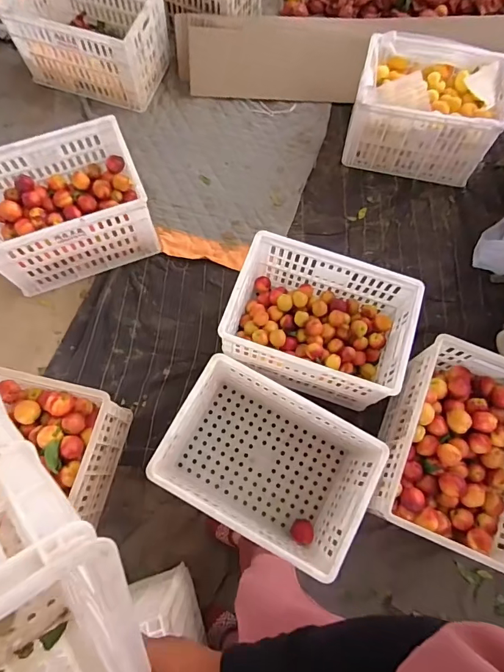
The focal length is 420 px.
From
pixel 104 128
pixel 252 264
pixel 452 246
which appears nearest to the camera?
pixel 252 264

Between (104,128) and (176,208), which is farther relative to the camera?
(176,208)

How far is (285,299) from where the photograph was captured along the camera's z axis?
136.2 cm

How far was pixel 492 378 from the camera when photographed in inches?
47.37

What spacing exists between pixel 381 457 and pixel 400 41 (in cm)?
145.8

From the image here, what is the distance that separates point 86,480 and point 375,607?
0.878 metres

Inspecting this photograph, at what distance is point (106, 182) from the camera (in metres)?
1.405

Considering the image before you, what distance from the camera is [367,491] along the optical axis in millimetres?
1019

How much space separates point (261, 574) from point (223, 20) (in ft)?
5.914

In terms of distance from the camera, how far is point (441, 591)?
3.922 feet

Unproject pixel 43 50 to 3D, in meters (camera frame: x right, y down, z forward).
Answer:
(-0.769, -1.049, 1.546)

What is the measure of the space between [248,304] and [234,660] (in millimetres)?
1086

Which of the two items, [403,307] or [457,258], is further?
[457,258]

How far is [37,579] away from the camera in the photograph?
0.288m

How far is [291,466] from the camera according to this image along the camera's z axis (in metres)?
1.309

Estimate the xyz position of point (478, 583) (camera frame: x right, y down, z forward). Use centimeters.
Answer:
(64.4, 70.3, 119.3)

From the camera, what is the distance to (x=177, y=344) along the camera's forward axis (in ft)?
4.626

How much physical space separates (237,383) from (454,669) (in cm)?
114.9

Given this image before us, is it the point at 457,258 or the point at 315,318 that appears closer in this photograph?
the point at 315,318

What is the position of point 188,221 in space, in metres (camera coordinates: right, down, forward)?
(-0.238, -0.431, 1.583)

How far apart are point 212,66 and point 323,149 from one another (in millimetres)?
539

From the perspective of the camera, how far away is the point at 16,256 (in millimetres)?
1244

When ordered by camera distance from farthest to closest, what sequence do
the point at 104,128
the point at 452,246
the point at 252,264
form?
1. the point at 452,246
2. the point at 104,128
3. the point at 252,264
